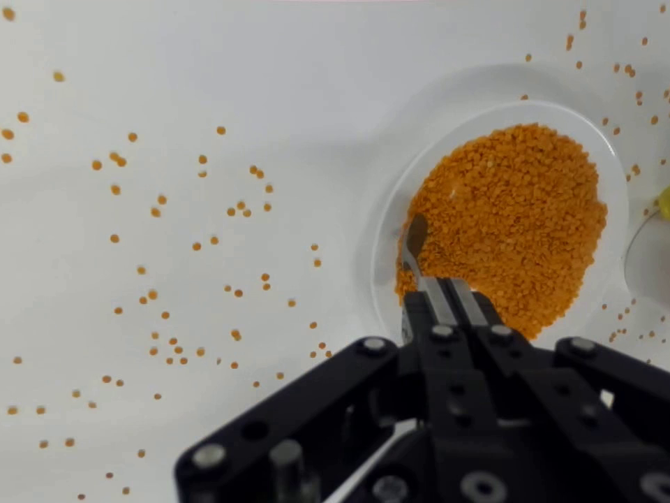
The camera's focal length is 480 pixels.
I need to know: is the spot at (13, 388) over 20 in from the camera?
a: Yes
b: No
b
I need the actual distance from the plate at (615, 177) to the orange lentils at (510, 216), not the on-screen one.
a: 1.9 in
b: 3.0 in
b
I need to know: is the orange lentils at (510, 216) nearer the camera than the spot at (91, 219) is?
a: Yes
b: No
b
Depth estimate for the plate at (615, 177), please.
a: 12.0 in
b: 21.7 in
a
